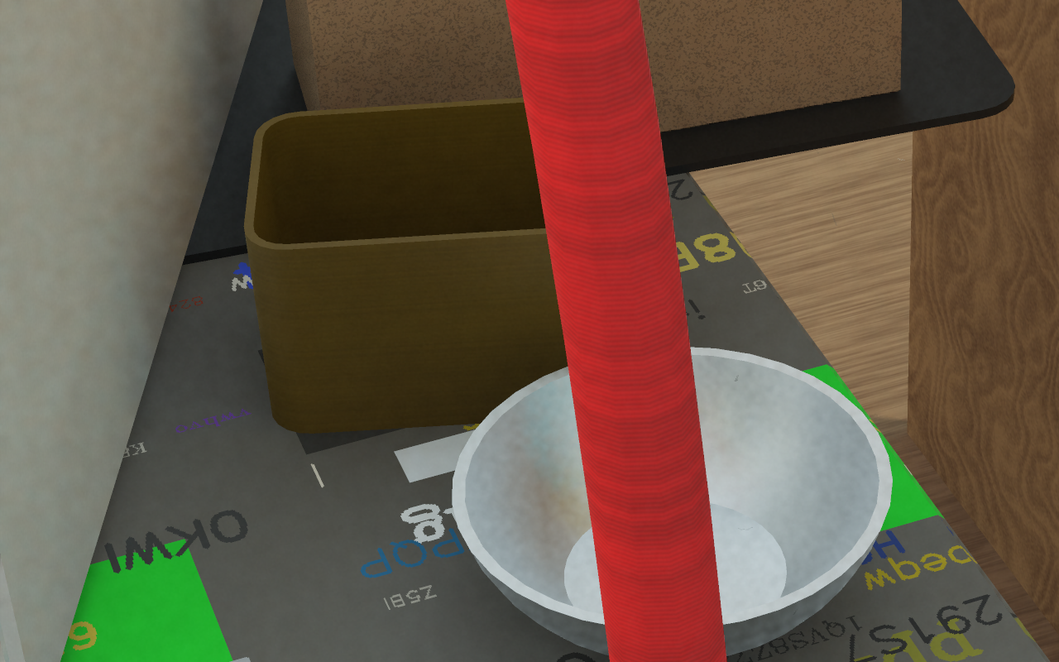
* **camera depth of the bin seen at (403,295):** 0.705m
* **lens-to-bowl seen at (764,491) distance:** 0.688m
* **pixel (587,420) range from camera:** 0.322m
* **further back: pixel (342,10) or pixel (532,548):** pixel (342,10)
* **sensor-to-pixel (125,440) distance:** 0.725m
* **camera range to pixel (448,371):** 0.719m
* **pixel (764,538) distance from viewpoint:** 0.681m
